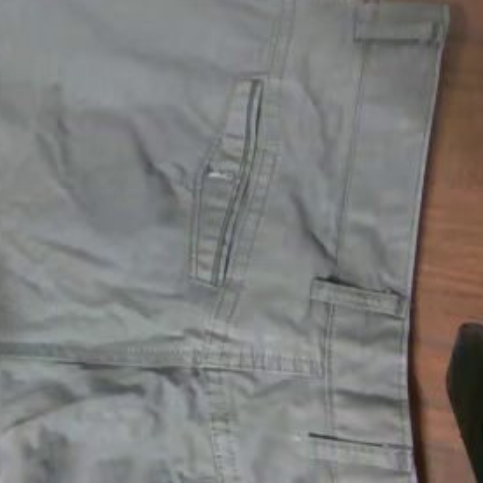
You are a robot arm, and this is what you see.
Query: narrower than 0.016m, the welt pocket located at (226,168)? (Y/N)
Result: N.
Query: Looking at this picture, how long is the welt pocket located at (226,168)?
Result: 0.134m.
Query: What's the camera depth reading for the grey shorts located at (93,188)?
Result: 0.392m.
